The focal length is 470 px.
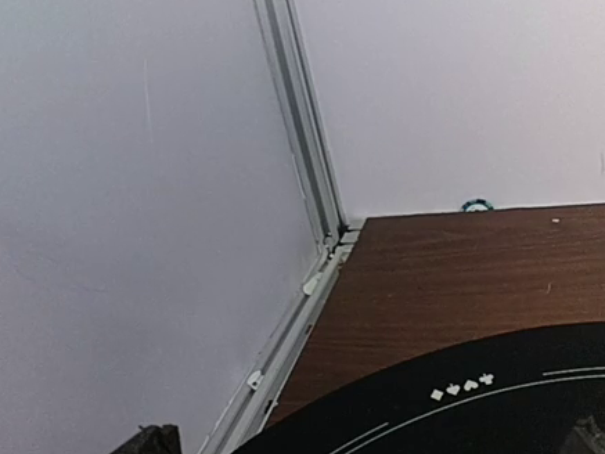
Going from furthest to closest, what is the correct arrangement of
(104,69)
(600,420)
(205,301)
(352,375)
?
(205,301) > (352,375) > (104,69) > (600,420)

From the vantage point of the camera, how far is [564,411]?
0.218 metres

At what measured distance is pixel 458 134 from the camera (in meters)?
0.455

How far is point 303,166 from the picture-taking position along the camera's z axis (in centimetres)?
51.1

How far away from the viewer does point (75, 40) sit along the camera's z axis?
0.769 feet

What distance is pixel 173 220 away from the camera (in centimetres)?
31.4

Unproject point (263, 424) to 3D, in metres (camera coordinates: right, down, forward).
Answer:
(-0.028, 0.128, 0.285)

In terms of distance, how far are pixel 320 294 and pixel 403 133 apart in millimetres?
190

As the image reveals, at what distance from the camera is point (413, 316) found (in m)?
0.341

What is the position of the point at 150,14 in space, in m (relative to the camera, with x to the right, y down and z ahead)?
(-0.110, -0.145, 0.291)

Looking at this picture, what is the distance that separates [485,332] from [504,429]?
8.9 centimetres

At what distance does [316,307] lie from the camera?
0.406 meters

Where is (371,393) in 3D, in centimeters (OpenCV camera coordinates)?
(4.2, 10.6, 28.0)

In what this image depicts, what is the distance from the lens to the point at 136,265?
0.917 feet

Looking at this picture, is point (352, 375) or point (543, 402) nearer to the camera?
point (543, 402)

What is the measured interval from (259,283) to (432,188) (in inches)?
8.53

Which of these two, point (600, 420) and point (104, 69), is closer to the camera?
point (600, 420)

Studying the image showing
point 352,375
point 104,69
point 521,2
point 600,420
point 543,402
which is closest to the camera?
point 600,420

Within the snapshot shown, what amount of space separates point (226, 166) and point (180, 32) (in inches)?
4.49

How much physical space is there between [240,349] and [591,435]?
336mm

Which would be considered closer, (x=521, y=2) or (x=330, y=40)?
(x=521, y=2)

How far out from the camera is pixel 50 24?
21.7 cm

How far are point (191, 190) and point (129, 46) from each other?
0.369 feet
